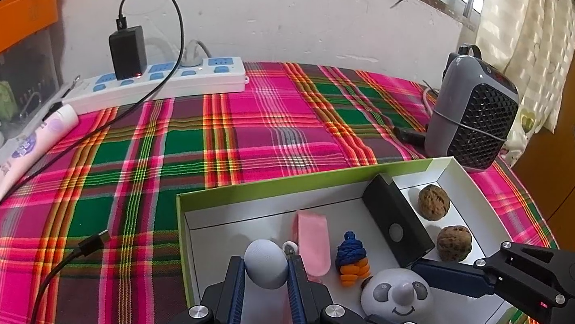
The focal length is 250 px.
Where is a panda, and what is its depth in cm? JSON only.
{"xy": [397, 295], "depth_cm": 11.7}
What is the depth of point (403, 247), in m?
0.147
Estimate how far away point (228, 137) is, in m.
0.226
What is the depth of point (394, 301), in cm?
11.6
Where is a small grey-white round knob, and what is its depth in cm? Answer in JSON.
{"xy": [265, 264], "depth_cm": 11.1}
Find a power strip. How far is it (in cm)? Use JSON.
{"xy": [168, 80], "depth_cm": 26.0}
